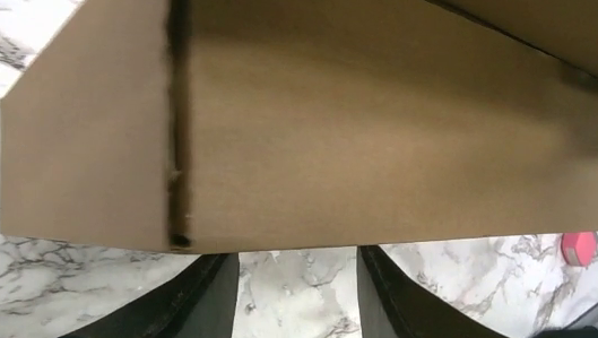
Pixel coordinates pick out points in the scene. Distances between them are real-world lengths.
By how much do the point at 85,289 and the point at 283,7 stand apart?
197mm

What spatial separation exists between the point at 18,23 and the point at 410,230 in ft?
0.69

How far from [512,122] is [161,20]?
10.4 cm

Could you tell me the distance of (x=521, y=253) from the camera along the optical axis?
0.50m

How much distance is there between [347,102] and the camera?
102mm

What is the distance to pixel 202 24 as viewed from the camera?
83mm

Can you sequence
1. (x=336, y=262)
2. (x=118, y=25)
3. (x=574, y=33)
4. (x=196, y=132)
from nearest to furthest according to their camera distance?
(x=196, y=132) < (x=118, y=25) < (x=574, y=33) < (x=336, y=262)

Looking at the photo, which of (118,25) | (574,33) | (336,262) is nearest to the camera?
(118,25)

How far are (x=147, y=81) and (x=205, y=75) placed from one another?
12 millimetres

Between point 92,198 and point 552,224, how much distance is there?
0.14 m

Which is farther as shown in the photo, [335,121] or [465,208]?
[465,208]

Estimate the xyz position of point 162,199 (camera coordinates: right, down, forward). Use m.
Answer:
(-0.023, 0.005, 0.083)

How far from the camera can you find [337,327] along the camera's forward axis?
334 millimetres

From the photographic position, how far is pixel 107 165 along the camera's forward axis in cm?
10.5

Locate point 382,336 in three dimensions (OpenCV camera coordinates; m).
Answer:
(0.016, 0.031, 0.089)

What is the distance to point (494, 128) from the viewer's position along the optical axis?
0.14 meters

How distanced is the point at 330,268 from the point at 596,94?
0.670ft

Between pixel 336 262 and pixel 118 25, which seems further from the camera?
pixel 336 262

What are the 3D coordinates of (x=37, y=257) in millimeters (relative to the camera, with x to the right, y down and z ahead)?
(-119, 41, 227)

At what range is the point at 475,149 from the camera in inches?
5.14

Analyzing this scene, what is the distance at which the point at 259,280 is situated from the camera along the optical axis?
0.982ft

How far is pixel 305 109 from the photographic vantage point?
0.315 ft

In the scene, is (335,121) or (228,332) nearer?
(335,121)
